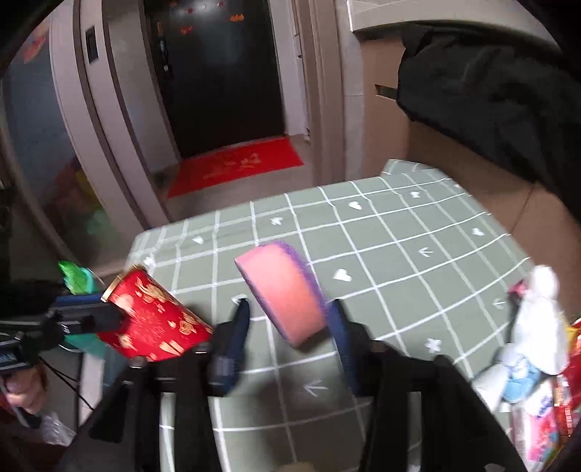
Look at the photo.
* **closer: the spot at pixel (191, 108) or the spot at pixel (198, 217):** The spot at pixel (198, 217)
* **distance from camera to the spot at pixel (160, 102):** 135.8 centimeters
* **sensor-to-spot at pixel (467, 345) distance:** 12.9 centimeters
* **distance camera to the spot at pixel (310, 169):** 141.1 centimeters
* **range the spot at pixel (310, 169) to the spot at pixel (160, 102):** 141.4 centimeters
* **depth to the spot at pixel (442, 237):** 21.6 centimeters
